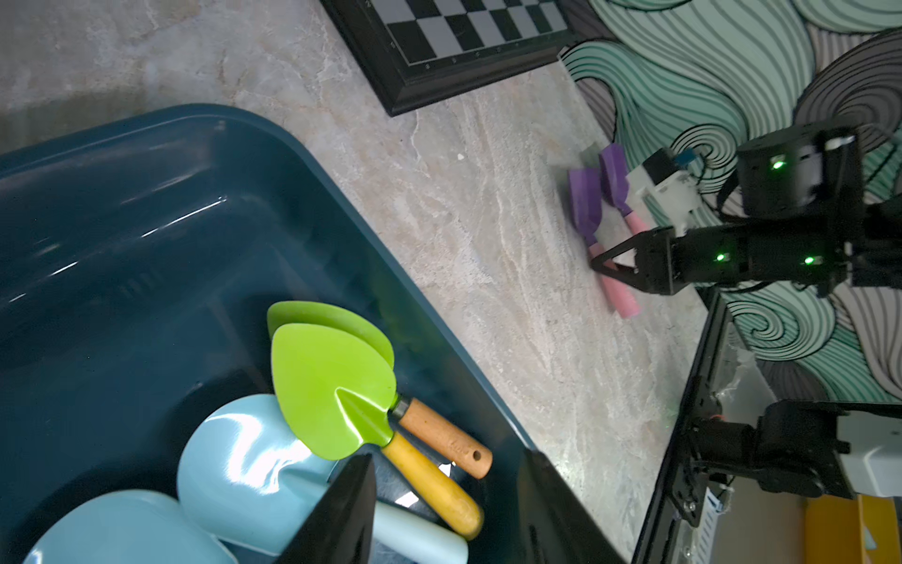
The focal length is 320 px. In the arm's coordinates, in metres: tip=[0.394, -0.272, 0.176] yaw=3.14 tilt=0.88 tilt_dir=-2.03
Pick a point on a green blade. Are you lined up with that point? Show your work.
Green blade: at (333, 379)
Spot straight below the gripper: (346, 421)
Gap right in the picture ≈ -0.011 m
Gap up in the picture ≈ 0.027 m
Picture right, in the arm's axes = (cos(yaw), sin(yaw)) = (cos(3.14), sin(3.14)) = (-1.000, 0.002)
Picture up, in the arm's axes = (-sin(yaw), cos(yaw)) = (-0.002, -1.000)
Move = gap right * picture right + gap up * picture up = -0.011 * (-1.000, 0.002) + 0.027 * (-0.002, -1.000) = (0.011, -0.027) m
Goal = tip + move = (0.394, -0.272) + (0.011, -0.027) = (0.405, -0.299) m
Distance to move = sqrt(0.011^2 + (-0.027)^2) = 0.029 m
Lined up (within 0.02 m)? 0.029 >= 0.02, so no
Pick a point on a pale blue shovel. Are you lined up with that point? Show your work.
Pale blue shovel: at (252, 478)
Spot straight below the gripper: (346, 421)
Gap right in the picture ≈ -0.052 m
Gap up in the picture ≈ -0.028 m
Picture right, in the arm's axes = (cos(yaw), sin(yaw)) = (cos(3.14), sin(3.14)) = (-1.000, 0.002)
Picture up, in the arm's axes = (-sin(yaw), cos(yaw)) = (-0.002, -1.000)
Move = gap right * picture right + gap up * picture up = -0.052 * (-1.000, 0.002) + (-0.028) * (-0.002, -1.000) = (0.052, 0.028) m
Goal = tip + move = (0.394, -0.272) + (0.052, 0.028) = (0.446, -0.244) m
Distance to move = sqrt(0.052^2 + 0.028^2) = 0.059 m
Lined up (within 0.02 m)? 0.059 >= 0.02, so no
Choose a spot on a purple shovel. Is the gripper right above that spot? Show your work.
Purple shovel: at (584, 179)
Spot straight below the gripper: (346, 421)
Gap right in the picture ≈ 0.292 m
Gap up in the picture ≈ 0.272 m
Picture right, in the arm's axes = (cos(yaw), sin(yaw)) = (cos(3.14), sin(3.14)) = (-1.000, 0.002)
Picture up, in the arm's axes = (-sin(yaw), cos(yaw)) = (-0.002, -1.000)
Move = gap right * picture right + gap up * picture up = 0.292 * (-1.000, 0.002) + 0.272 * (-0.002, -1.000) = (-0.293, -0.271) m
Goal = tip + move = (0.394, -0.272) + (-0.293, -0.271) = (0.101, -0.543) m
Distance to move = sqrt((-0.293)^2 + (-0.271)^2) = 0.399 m
Lined up (within 0.02 m)? 0.399 >= 0.02, so no
